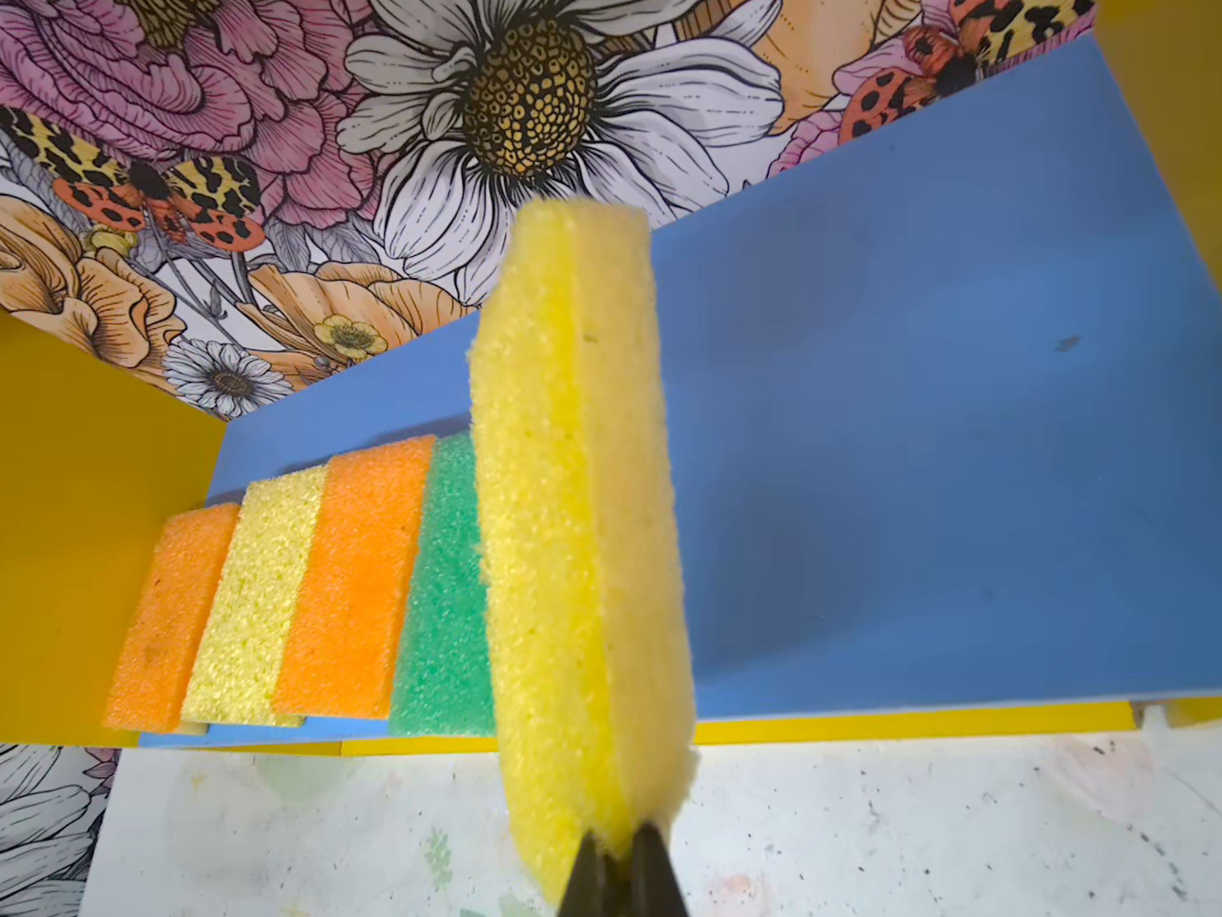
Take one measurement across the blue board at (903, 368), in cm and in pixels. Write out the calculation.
Real size ≈ 19.6 cm
Edges: (811, 162), (1053, 701)
Size in the image = √((1053 − 811)² + (701 − 162)²) = 591 px
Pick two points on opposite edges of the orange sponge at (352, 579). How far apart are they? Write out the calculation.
Real size ≈ 11.2 cm
Edges: (329, 715), (376, 449)
Size in the image = √((376 − 329)² + (715 − 449)²) = 270 px
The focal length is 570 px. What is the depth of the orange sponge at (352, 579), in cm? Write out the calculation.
Depth = focal length × real size ÷ size in the image = 570 × 11.2 ÷ 270 = 23.6 cm
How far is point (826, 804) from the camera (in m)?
0.280
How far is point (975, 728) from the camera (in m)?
0.257
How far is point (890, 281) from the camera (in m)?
0.195
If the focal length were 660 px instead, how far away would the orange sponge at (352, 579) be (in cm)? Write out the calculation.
Depth = focal length × real size ÷ size in the image = 660 × 11.2 ÷ 270 = 27.4 cm
